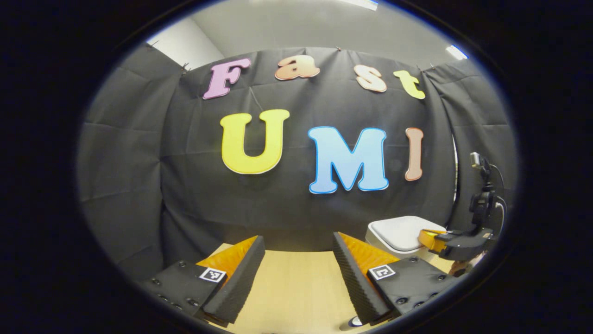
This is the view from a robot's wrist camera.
Which is the more faraway one, the spot at <277, 195> or the bin at <398, 234>? the spot at <277, 195>
Tell me how far into the scene the spot at <326, 215> sits, measured from the camera. 60.3 centimeters
How far is the spot at <348, 104> from me, looking through this camera? 58.7 centimeters
how far away is the spot at <362, 118> from the camera in this shot 58.3 centimeters
Calculate the distance from the bin at <398, 234> to the spot at <362, 118>. 54.7 centimeters
